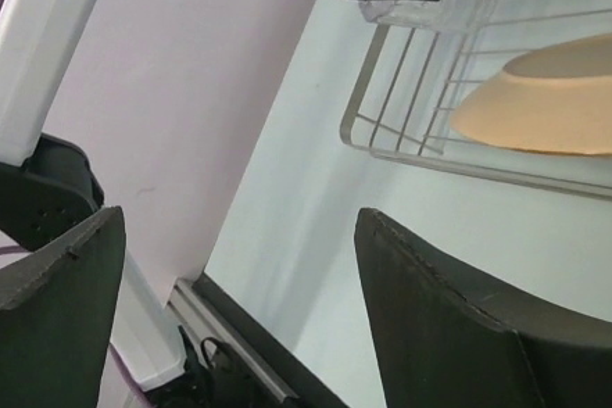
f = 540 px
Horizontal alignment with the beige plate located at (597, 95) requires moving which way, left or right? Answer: right
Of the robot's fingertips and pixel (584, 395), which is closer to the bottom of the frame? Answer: pixel (584, 395)
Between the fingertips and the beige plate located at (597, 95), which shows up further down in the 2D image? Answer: the fingertips
